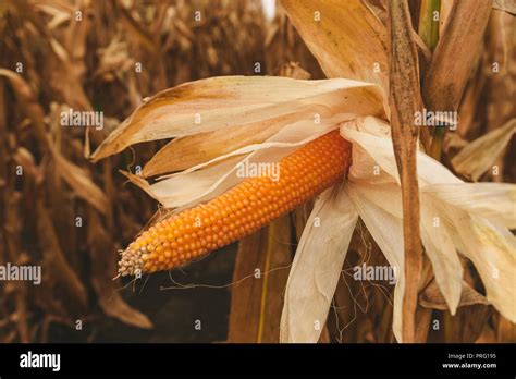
From one end to the other, the corn cob is roughly 17.1 cm.
Measured from the camera, the dried husk leaf at pixel <229, 107> is 69.0 cm away.
Measured point to point, the dried husk leaf at pixel <229, 107> and the corn cob at pixel <241, 209> are 8.8 cm apart.
